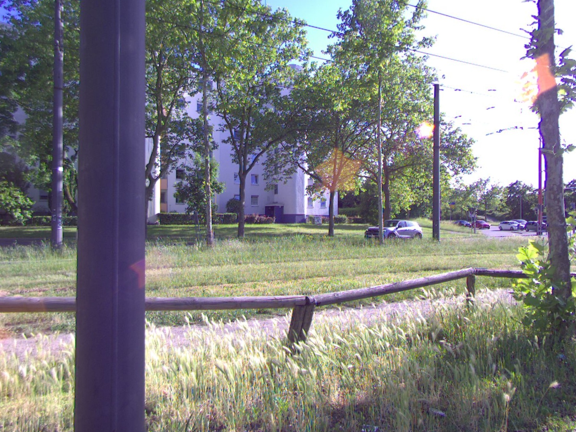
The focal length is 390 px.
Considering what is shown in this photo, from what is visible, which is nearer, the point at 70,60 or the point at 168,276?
the point at 70,60

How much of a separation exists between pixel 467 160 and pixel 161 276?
1228 inches

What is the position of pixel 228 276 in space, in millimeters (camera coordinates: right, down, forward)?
(-1298, 1254, 8382)

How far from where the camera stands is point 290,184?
170 feet

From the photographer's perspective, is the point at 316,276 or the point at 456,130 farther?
the point at 456,130

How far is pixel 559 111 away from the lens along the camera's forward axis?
4.51 meters

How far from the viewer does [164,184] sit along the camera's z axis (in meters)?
45.0

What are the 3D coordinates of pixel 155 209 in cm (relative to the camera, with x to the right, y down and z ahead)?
(-1391, -67, 4033)

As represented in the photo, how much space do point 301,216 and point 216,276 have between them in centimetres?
4454

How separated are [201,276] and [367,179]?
36.5m

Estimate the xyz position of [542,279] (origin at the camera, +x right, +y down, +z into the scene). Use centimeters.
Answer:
(290, 70, 466)

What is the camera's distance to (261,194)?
53.6m

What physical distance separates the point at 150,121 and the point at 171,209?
1956 centimetres

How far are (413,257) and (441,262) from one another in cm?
73

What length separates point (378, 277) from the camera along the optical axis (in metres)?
8.56

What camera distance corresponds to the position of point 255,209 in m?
53.1

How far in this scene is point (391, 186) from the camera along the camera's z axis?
139ft

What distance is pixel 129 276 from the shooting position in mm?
7754

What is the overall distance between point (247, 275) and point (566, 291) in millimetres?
5592

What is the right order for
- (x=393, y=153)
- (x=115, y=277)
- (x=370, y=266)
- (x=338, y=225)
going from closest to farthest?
(x=115, y=277) → (x=370, y=266) → (x=393, y=153) → (x=338, y=225)

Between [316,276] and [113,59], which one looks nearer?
[113,59]

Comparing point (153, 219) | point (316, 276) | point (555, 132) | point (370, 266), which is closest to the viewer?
point (555, 132)

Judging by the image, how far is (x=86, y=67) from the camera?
173 centimetres
